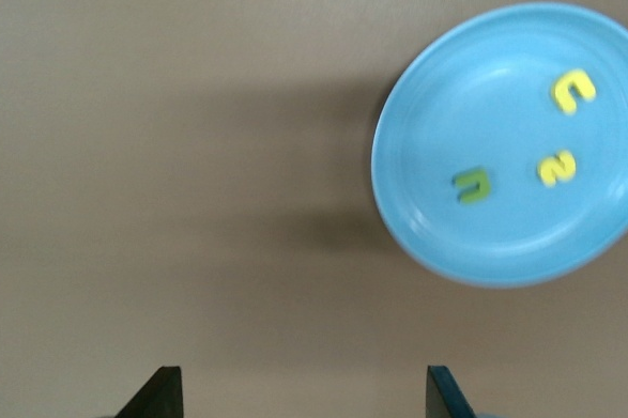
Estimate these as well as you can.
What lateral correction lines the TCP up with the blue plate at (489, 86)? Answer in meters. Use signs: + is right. 0.118
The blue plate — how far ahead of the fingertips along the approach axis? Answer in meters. 0.132
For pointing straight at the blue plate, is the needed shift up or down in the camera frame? up
